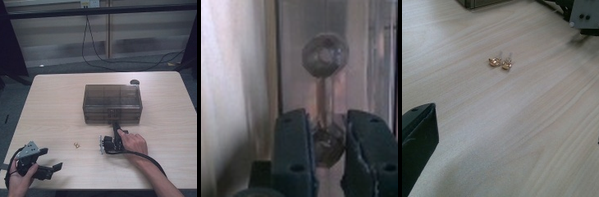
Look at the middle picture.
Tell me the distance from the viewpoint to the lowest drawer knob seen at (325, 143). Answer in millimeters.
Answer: 99 millimeters.
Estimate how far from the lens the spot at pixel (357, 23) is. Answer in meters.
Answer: 0.097 meters.
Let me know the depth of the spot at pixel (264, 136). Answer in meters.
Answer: 0.094 meters.
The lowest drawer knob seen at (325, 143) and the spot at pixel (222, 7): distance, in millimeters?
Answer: 42 millimeters.
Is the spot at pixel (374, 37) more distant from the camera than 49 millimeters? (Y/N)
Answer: Y.
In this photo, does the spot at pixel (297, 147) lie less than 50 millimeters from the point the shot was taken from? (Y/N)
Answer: N.
